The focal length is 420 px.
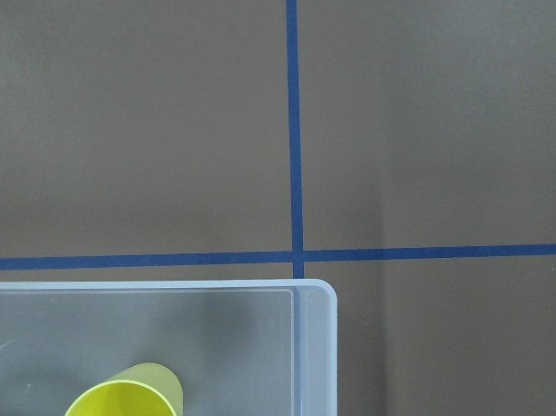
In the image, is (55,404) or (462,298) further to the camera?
(462,298)

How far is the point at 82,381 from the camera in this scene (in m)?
0.35

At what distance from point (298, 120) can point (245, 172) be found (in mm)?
69

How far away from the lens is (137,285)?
26.5 centimetres

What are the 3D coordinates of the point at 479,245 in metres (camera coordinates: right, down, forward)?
(0.186, 0.035, 0.390)

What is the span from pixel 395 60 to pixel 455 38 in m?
0.07

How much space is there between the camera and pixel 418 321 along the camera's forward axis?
0.38 m

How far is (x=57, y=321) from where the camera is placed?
354mm

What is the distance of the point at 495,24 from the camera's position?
0.41 m

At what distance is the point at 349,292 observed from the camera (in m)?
0.38

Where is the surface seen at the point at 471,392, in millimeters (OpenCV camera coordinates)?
(174, 166, 377)

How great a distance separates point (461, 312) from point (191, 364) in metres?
0.24

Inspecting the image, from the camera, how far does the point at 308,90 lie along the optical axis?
0.39 m

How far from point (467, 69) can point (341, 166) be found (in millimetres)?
157

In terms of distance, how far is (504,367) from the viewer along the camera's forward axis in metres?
0.38

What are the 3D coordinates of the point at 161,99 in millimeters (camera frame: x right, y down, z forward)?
(-104, -97, 379)

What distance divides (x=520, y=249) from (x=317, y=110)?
23.0cm

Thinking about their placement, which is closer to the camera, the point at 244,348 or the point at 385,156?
the point at 244,348

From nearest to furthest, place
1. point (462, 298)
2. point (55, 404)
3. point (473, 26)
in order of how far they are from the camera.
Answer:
point (55, 404), point (462, 298), point (473, 26)

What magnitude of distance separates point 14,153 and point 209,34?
20.0 cm

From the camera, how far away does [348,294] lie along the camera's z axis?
376 millimetres

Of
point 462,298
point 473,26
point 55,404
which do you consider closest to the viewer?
point 55,404

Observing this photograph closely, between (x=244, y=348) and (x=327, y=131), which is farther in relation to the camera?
(x=327, y=131)
